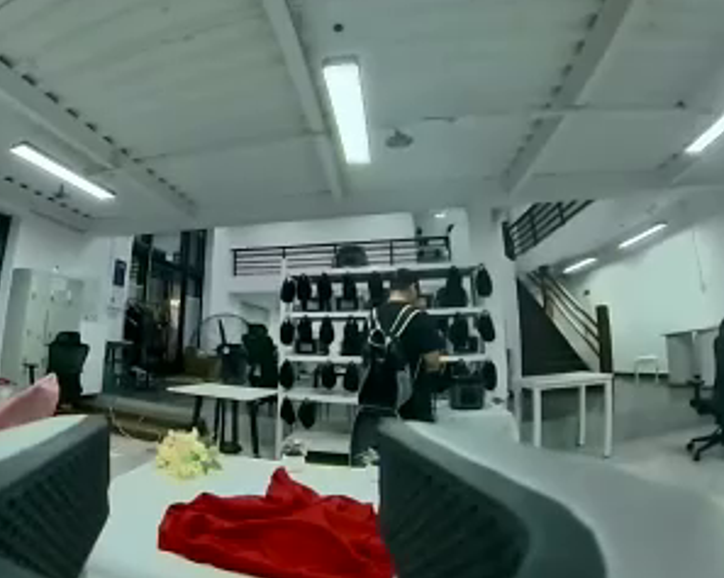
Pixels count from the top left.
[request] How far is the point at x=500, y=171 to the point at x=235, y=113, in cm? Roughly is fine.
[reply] 295 cm
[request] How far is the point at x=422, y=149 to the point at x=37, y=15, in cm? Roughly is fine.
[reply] 327 cm
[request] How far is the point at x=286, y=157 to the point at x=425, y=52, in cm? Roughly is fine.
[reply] 166 cm
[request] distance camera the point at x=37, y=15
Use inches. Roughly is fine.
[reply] 46 in
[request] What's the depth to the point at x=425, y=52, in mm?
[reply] 2169 mm
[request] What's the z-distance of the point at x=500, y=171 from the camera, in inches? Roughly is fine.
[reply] 161 in
